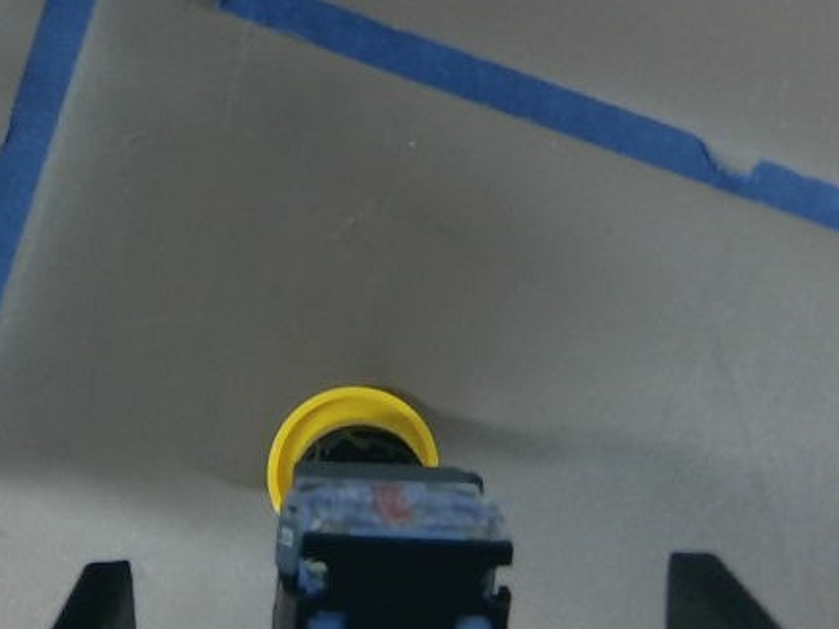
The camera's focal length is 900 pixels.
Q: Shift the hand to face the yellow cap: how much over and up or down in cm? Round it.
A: Left by 1 cm, up by 2 cm.
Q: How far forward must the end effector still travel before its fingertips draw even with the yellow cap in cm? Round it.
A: 4 cm.
